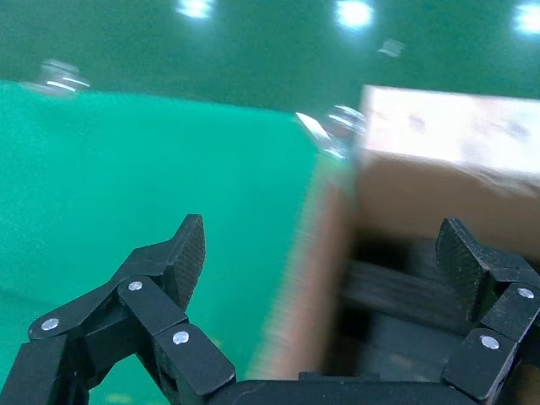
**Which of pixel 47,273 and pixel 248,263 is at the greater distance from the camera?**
For pixel 47,273 versus pixel 248,263, the deeper object is pixel 47,273.

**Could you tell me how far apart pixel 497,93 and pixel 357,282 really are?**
From pixel 497,93 to pixel 357,282 it is 338 millimetres.

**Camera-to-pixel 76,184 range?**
The distance between the lens and pixel 76,184 is 625 millimetres.

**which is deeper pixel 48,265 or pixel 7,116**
Depth comparison of pixel 48,265 and pixel 7,116: the farther is pixel 7,116.

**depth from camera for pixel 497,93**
Pixel 497,93 is at a depth of 481 millimetres.

